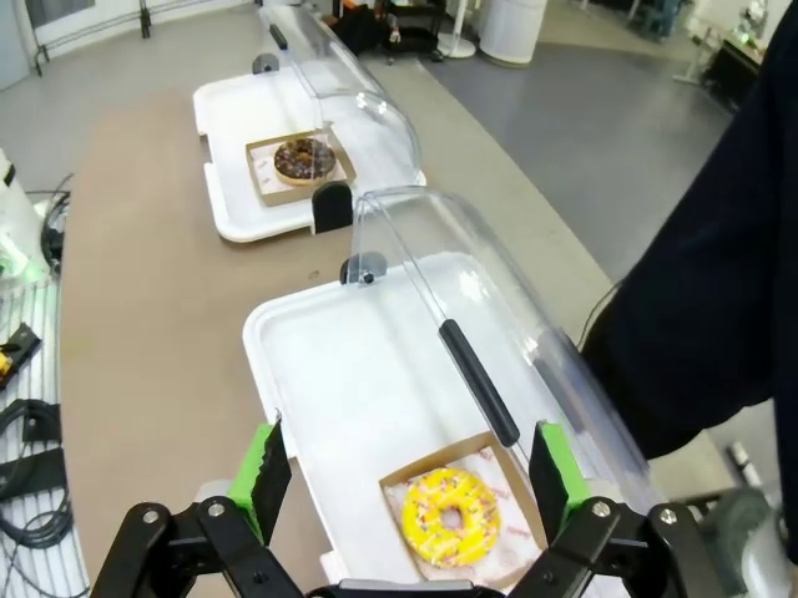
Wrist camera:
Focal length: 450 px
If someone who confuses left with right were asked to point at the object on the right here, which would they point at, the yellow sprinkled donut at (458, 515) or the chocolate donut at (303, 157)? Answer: the chocolate donut
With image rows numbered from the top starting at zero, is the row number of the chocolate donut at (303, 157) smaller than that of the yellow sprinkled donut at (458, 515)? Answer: yes
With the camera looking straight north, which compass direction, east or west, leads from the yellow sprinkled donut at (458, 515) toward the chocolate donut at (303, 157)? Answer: west
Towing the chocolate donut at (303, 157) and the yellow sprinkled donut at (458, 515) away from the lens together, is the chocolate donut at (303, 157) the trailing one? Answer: no
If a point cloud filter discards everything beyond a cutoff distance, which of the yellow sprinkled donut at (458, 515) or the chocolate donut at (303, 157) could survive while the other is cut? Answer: the yellow sprinkled donut
